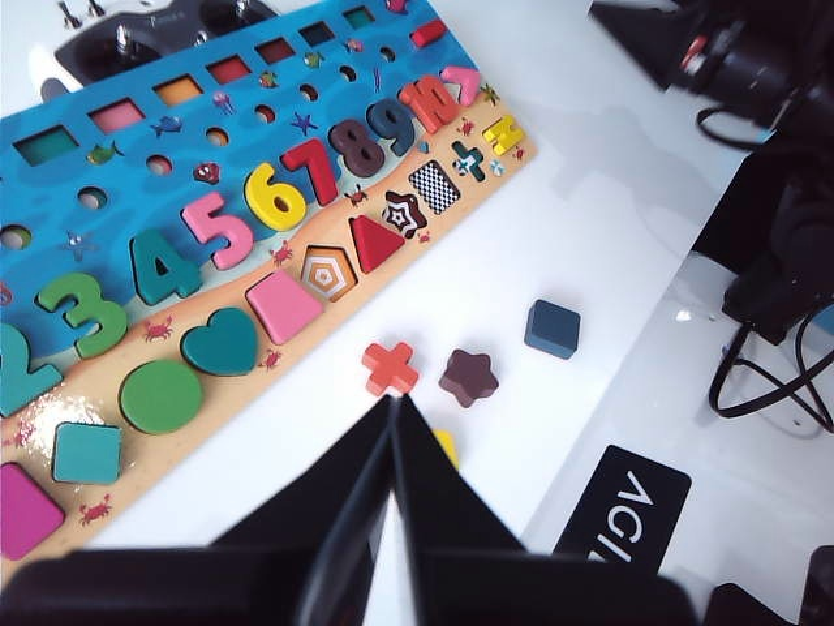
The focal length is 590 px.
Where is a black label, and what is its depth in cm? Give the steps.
Pixel: (627, 514)
Endpoints: (581, 498), (671, 532)
Size in the image = √((671 - 581)² + (532 - 498)²) = 96 px
Real size ≈ 6.4 cm
Depth = focal length × real size / size in the image = 590 × 6.4 / 96 = 39.3 cm
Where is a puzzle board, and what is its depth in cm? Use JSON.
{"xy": [224, 144], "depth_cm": 37.8}
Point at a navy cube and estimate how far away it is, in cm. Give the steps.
Pixel: (551, 331)
Endpoints: (527, 319), (577, 338)
Size in the image = √((577 - 527)² + (338 - 319)²) = 53 px
Real size ≈ 3.6 cm
Depth = focal length × real size / size in the image = 590 × 3.6 / 53 = 40.1 cm
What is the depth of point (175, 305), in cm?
33.4
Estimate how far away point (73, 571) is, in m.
0.044
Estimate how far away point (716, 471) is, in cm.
42.3
